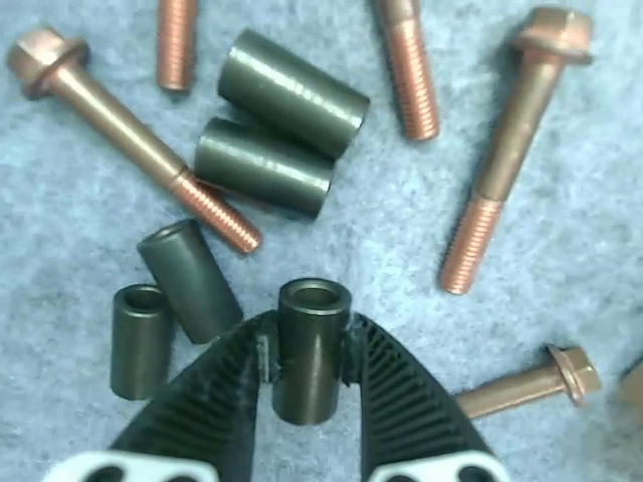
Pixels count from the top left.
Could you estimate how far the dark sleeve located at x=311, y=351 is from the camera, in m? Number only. 0.115
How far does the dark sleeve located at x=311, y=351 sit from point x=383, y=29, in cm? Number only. 8.1
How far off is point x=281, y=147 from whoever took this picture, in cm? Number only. 11.5
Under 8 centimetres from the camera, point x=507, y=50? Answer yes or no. No
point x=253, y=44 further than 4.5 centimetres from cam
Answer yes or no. Yes
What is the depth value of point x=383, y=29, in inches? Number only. 4.3
